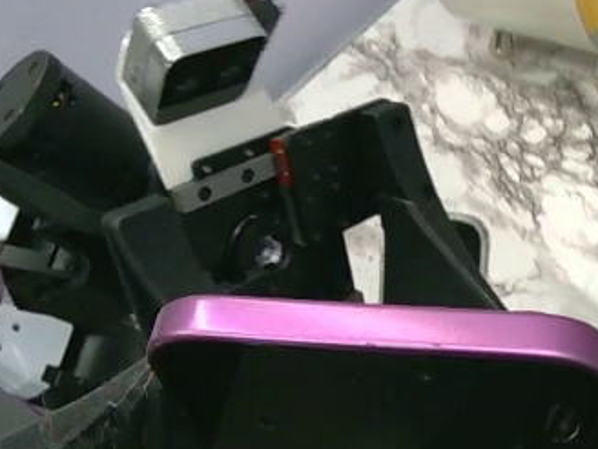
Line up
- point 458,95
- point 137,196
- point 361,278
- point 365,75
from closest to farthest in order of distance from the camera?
1. point 137,196
2. point 361,278
3. point 458,95
4. point 365,75

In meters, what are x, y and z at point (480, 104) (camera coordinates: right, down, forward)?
(0.182, -0.120, 0.705)

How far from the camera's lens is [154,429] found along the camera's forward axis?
114mm

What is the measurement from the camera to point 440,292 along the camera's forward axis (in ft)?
0.999

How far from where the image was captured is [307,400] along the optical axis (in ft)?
0.366

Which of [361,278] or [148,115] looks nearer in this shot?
[148,115]

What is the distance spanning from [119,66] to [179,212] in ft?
0.190

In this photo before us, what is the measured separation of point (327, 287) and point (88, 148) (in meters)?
0.119

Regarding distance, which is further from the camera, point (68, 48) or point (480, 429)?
point (68, 48)

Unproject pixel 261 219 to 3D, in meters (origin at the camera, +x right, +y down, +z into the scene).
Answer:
(-0.015, -0.002, 0.306)

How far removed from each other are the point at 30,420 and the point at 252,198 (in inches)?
21.87

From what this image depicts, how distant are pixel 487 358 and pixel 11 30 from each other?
0.728 meters

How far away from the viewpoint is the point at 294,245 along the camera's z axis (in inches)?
12.48

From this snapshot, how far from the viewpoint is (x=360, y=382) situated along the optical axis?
105 millimetres

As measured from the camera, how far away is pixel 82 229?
341 millimetres

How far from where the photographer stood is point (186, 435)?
0.129 m

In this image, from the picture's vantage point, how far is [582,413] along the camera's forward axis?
10.4cm

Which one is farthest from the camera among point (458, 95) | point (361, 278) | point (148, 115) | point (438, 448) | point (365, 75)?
point (365, 75)

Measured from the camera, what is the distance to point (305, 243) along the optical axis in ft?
1.017

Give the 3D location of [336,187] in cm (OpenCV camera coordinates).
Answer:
(1.7, -1.6, 31.2)

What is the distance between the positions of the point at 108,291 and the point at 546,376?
31.4 cm

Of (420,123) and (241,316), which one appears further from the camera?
(420,123)

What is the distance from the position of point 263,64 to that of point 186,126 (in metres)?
0.614
